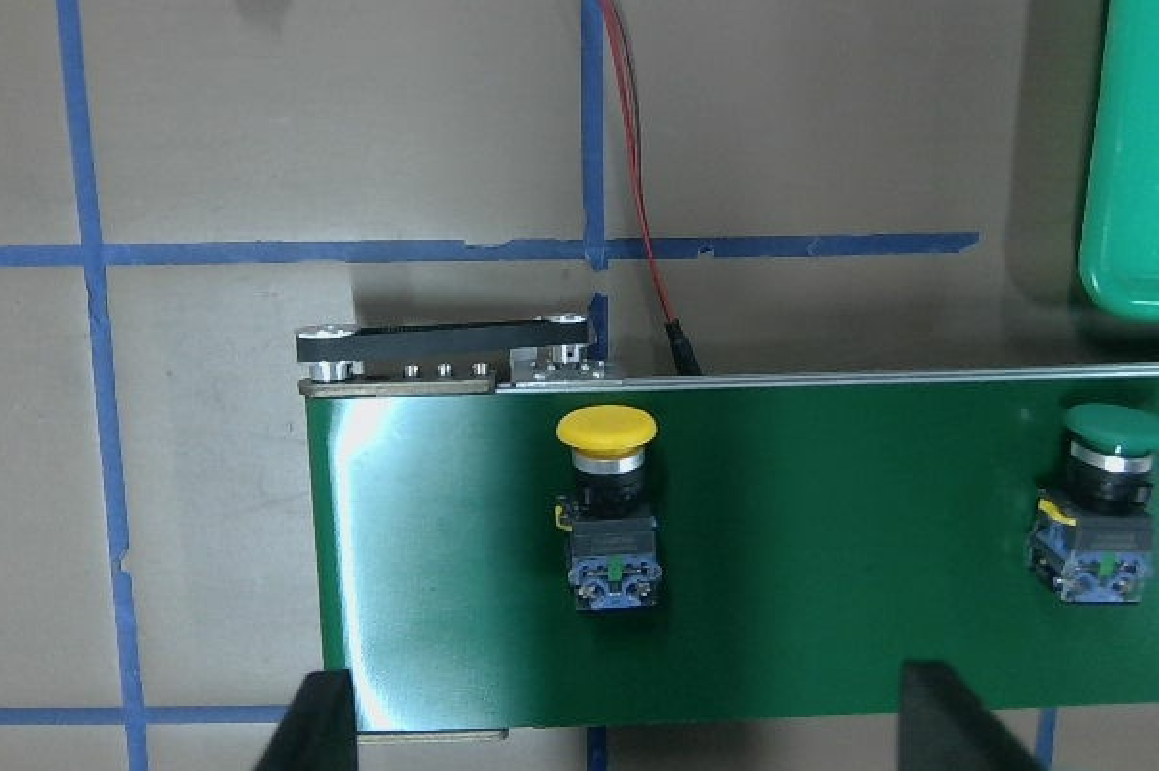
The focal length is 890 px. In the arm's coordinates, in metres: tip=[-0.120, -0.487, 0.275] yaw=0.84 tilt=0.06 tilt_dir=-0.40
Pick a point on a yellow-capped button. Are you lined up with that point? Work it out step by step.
Yellow-capped button: pixel (603, 430)
Going straight down, the gripper lands at: (571, 426)
Offset right in the picture ~ 0.013 m
Offset up in the picture ~ -0.001 m
Picture right, in the arm's axes = (cos(yaw), sin(yaw)) = (cos(0.84), sin(0.84)) = (0.667, 0.745)
Picture up, in the arm's axes = (-sin(yaw), cos(yaw)) = (-0.745, 0.667)
Move = offset right * picture right + offset up * picture up = 0.013 * (0.667, 0.745) + (-0.001) * (-0.745, 0.667) = (0.009, 0.009) m
New position = tip + move = (-0.120, -0.487) + (0.009, 0.009) = (-0.111, -0.478) m
Length of the move = sqrt(0.009**2 + 0.009**2) = 0.013 m
Lined up (within 0.02 m)? 0.013 < 0.02, so yes
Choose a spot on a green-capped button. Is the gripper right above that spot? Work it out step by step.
Green-capped button: pixel (1110, 428)
Going straight down, the gripper lands at: (571, 426)
Offset right in the picture ~ 0.216 m
Offset up in the picture ~ -0.001 m
Picture right, in the arm's axes = (cos(yaw), sin(yaw)) = (cos(0.84), sin(0.84)) = (0.667, 0.745)
Picture up, in the arm's axes = (-sin(yaw), cos(yaw)) = (-0.745, 0.667)
Move = offset right * picture right + offset up * picture up = 0.216 * (0.667, 0.745) + (-0.001) * (-0.745, 0.667) = (0.145, 0.160) m
New position = tip + move = (-0.120, -0.487) + (0.145, 0.160) = (0.025, -0.327) m
Length of the move = sqrt(0.145**2 + 0.160**2) = 0.216 m
Lined up (within 0.02 m)? 0.216 >= 0.02, so no
